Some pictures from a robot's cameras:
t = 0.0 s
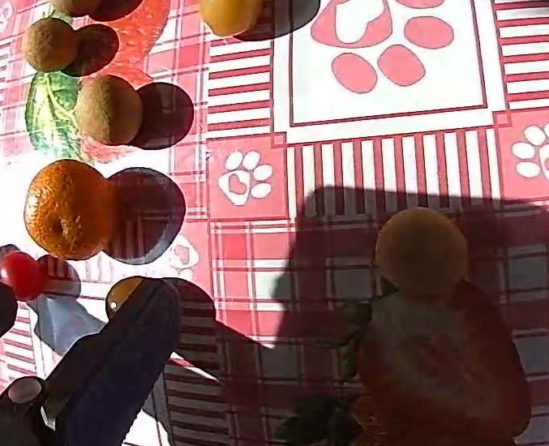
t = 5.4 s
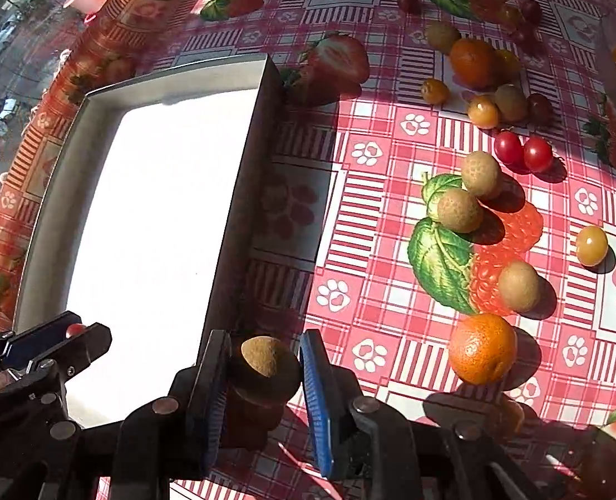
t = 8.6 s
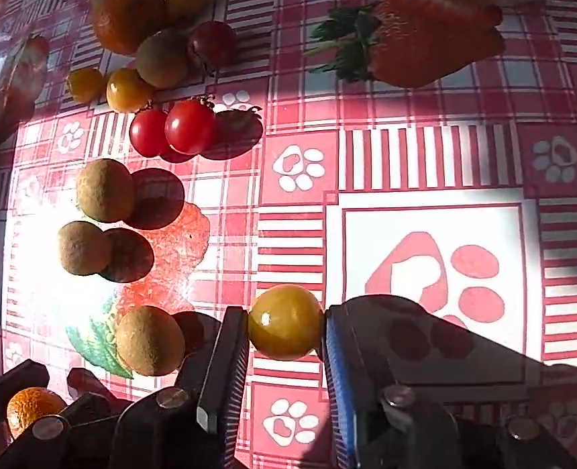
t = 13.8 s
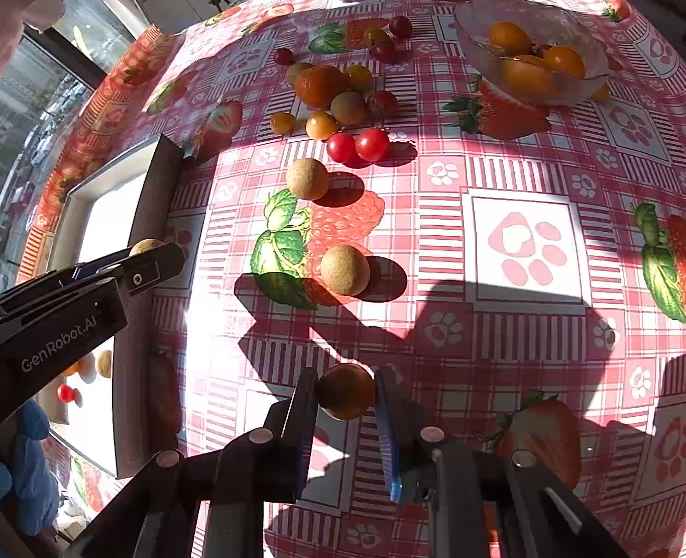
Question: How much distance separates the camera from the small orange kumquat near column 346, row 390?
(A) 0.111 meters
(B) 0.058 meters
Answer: A

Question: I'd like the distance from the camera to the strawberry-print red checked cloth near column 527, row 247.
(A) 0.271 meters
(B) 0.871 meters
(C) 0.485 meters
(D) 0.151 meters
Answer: D

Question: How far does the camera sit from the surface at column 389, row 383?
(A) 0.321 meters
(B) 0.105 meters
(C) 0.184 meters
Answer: B

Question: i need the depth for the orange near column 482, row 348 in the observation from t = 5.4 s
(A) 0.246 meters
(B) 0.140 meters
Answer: B

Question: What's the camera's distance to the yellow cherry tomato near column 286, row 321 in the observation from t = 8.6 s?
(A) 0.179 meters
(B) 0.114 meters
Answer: B

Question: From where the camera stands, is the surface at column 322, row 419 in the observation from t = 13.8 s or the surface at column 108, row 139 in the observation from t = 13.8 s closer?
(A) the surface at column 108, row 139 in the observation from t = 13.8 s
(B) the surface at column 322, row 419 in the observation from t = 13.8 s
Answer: B

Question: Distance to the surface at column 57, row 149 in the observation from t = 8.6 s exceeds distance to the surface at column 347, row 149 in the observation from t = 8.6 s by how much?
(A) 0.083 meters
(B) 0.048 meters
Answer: B

